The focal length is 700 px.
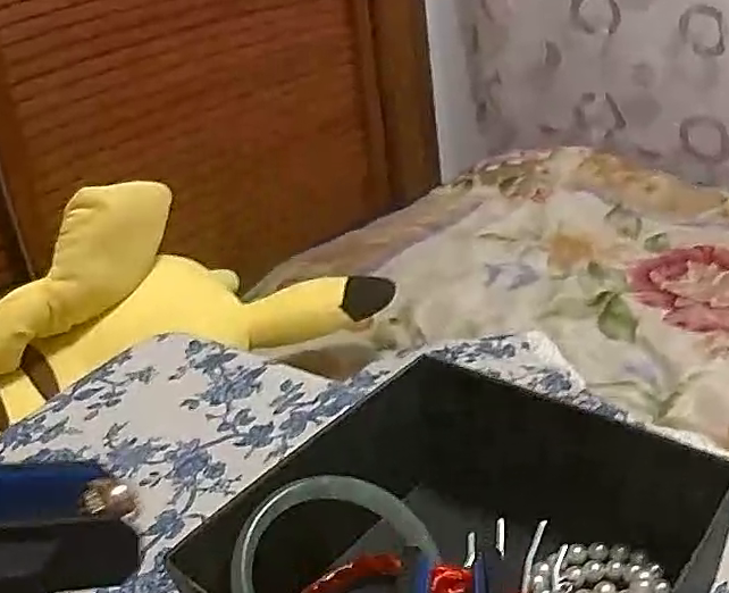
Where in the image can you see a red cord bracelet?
(450,585)

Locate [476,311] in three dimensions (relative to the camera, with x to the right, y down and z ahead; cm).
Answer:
(14.9, 2.0, 93.0)

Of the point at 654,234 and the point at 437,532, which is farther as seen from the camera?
the point at 654,234

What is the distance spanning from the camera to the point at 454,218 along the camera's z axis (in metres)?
1.180

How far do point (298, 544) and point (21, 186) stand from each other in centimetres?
74.7

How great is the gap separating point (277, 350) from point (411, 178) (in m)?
0.853

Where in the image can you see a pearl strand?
[603,589]

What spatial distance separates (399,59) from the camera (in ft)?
4.513

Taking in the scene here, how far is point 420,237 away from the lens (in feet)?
3.658

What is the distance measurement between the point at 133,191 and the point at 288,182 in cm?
56.3

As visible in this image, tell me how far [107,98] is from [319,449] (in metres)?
0.804

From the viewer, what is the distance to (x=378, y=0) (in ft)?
4.086

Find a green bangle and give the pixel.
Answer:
(274, 532)

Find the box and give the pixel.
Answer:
(700, 543)

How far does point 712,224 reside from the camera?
1.131 meters

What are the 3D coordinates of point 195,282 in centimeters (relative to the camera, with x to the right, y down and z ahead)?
(-17.3, -1.7, 70.6)

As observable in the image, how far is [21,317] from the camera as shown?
58.1 centimetres

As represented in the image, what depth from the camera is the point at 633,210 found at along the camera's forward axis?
3.926 feet

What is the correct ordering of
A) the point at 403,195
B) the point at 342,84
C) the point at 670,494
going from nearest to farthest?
the point at 670,494, the point at 342,84, the point at 403,195

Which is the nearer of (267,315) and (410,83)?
(267,315)

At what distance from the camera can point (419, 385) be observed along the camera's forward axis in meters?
0.264
